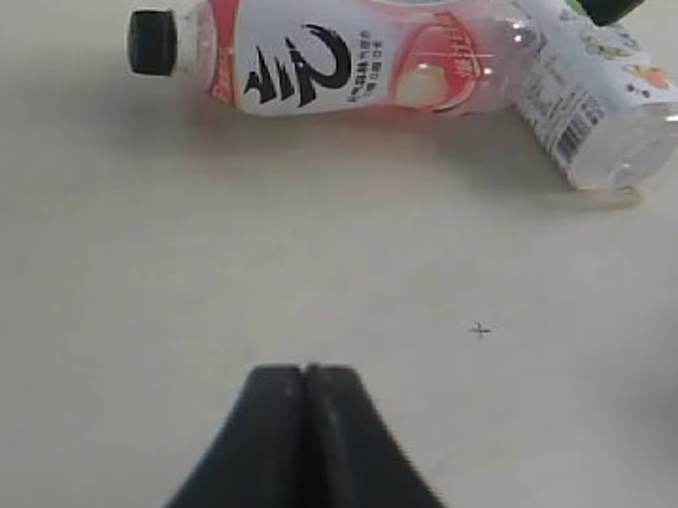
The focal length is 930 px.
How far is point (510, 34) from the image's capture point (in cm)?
47.8

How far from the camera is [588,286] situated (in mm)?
452

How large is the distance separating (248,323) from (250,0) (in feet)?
0.491

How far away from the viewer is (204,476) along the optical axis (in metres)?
0.089

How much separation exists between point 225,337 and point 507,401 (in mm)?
119

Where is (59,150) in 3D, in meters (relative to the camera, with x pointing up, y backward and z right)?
(0.047, -0.419, -0.128)

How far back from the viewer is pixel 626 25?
0.629m

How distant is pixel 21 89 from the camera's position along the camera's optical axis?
0.438 m

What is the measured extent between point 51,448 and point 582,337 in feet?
0.771

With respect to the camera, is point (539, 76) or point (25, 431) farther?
point (539, 76)

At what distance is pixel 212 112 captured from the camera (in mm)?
463

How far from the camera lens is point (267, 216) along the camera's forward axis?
1.397 feet

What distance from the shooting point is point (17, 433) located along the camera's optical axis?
12.91 inches

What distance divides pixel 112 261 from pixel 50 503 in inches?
4.18

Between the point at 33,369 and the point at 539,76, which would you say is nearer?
the point at 33,369

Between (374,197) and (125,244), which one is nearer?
(125,244)

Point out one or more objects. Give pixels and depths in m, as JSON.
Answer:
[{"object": "pink-red bottle", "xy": [327, 59], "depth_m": 0.431}]

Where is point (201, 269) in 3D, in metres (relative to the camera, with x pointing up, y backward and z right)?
(-0.006, -0.396, -0.059)
